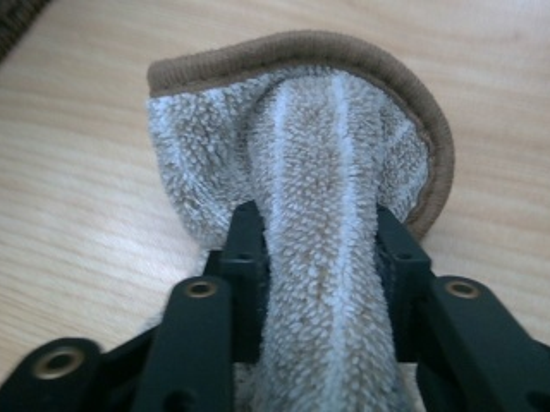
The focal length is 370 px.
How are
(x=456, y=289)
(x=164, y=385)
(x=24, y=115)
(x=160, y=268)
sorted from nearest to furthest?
(x=164, y=385) → (x=456, y=289) → (x=160, y=268) → (x=24, y=115)

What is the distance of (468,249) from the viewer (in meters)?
0.133

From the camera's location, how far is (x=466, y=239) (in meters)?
0.135

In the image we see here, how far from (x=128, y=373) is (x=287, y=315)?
30 millimetres

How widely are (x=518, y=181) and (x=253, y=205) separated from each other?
0.112 metres

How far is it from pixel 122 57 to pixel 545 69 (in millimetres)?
194

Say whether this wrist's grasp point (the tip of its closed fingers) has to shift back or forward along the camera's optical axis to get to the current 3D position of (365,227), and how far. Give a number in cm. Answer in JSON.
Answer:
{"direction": "back", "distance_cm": 3.0}

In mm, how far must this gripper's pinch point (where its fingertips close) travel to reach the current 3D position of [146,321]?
60

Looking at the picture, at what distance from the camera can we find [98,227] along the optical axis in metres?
0.136

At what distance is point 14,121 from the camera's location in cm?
15.6

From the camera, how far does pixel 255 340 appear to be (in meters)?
0.075

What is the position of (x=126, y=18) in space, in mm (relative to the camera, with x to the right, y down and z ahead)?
(-73, -92, 182)

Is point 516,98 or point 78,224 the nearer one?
point 78,224

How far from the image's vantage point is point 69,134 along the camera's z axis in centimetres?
15.3

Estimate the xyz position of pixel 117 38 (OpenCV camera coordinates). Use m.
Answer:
(-0.075, -0.080, 0.176)

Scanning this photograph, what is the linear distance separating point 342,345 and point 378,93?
64mm

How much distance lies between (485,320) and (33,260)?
13.8 centimetres

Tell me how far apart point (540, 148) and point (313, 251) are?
0.129m

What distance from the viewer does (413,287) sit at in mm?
75

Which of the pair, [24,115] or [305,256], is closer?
[305,256]

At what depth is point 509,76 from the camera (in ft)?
0.549

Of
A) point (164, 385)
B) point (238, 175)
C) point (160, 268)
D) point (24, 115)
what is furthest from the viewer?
point (24, 115)

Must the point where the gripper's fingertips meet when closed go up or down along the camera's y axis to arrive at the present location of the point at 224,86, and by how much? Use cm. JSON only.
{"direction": "up", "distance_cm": 3.5}

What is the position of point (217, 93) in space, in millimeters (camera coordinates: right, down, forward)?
(-14, -27, 89)

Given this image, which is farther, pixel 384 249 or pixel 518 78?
pixel 518 78

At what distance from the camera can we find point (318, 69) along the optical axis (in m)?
0.093

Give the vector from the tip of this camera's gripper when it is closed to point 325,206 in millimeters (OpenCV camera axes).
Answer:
(2, -6, -30)
